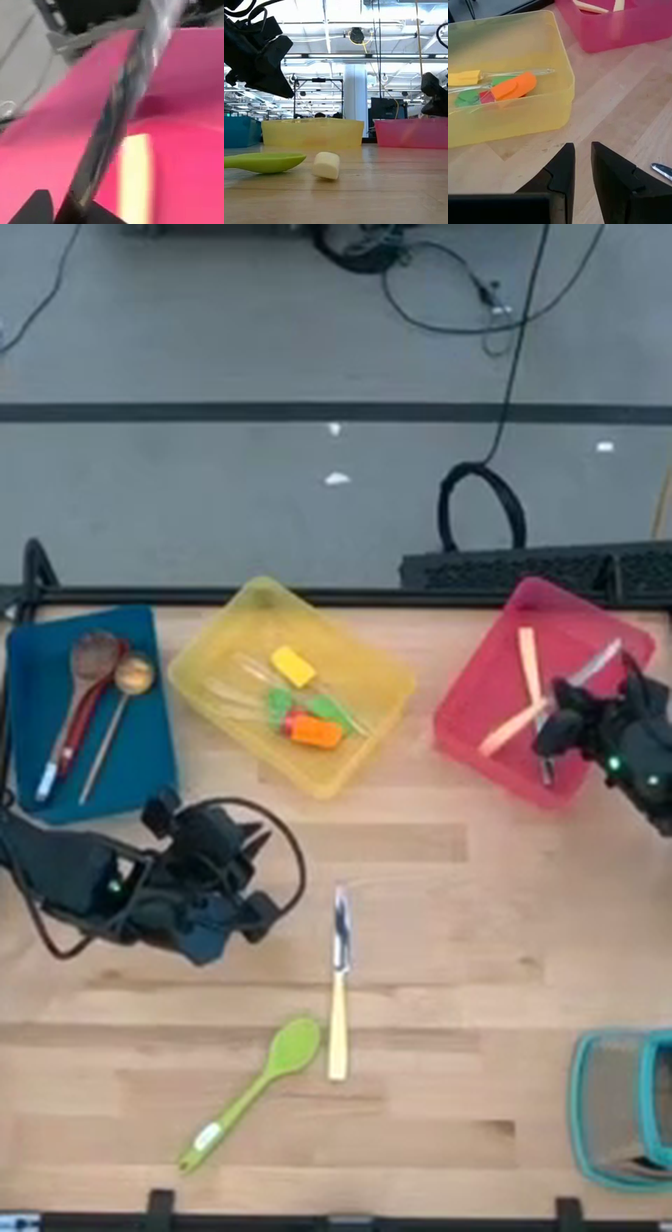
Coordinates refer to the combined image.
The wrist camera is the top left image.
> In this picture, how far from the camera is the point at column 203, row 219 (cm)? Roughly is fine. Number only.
19
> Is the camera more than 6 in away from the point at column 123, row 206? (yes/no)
yes
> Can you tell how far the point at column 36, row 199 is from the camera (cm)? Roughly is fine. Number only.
9
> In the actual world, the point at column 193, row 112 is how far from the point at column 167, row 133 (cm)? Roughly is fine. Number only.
2
